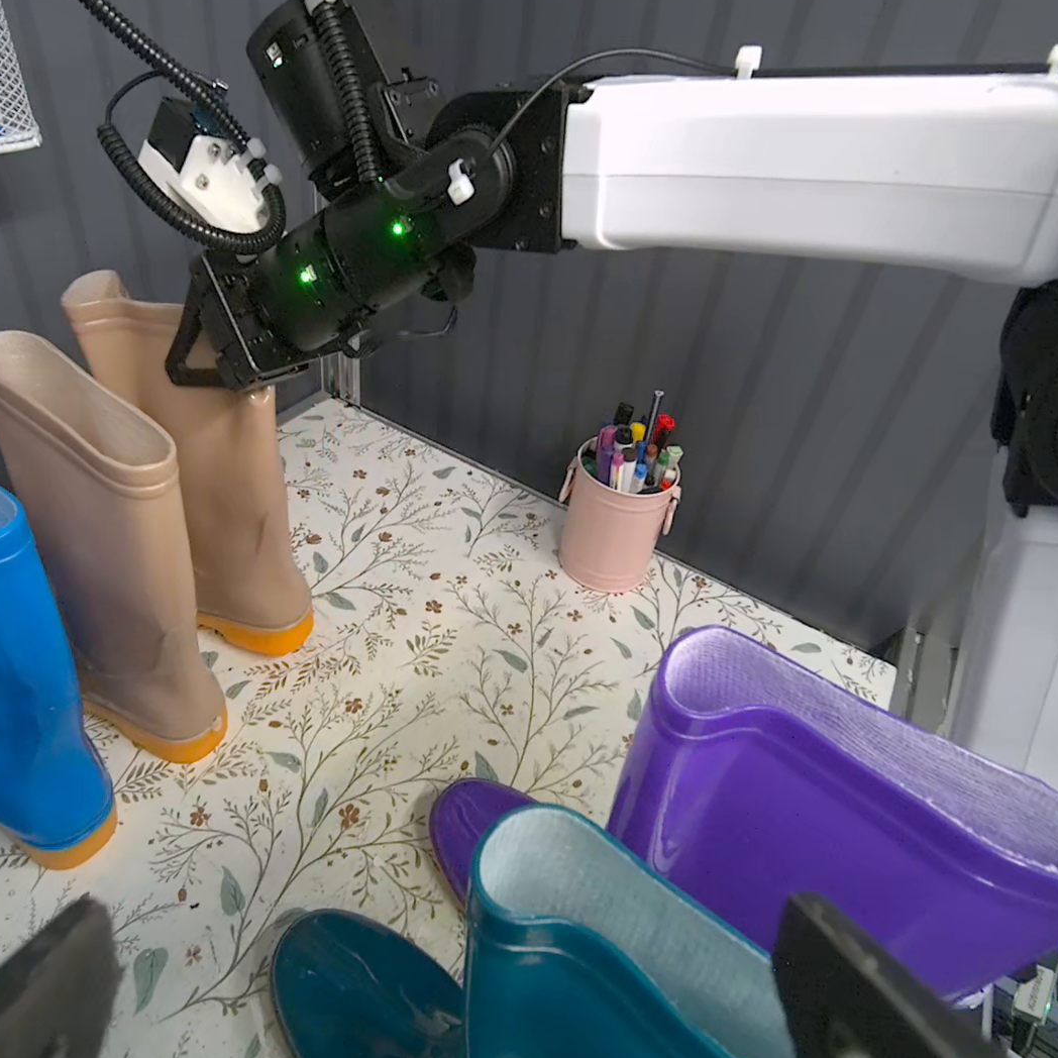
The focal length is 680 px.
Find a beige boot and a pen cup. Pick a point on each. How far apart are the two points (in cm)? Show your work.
Beige boot: pixel (93, 461), depth ≈ 33.6 cm
Pen cup: pixel (612, 529), depth ≈ 63.5 cm
Offset in the image plane ≈ 33.4 cm
Depth offset = 63.5 - 33.6 = 29.9 cm
Total distance = sqrt(offset in the image plane^2 + depth offset^2) = sqrt(33.4^2 + 29.9^2) = 44.8 cm
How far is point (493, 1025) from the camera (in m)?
0.21
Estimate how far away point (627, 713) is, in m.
0.57
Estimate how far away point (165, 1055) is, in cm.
38.2
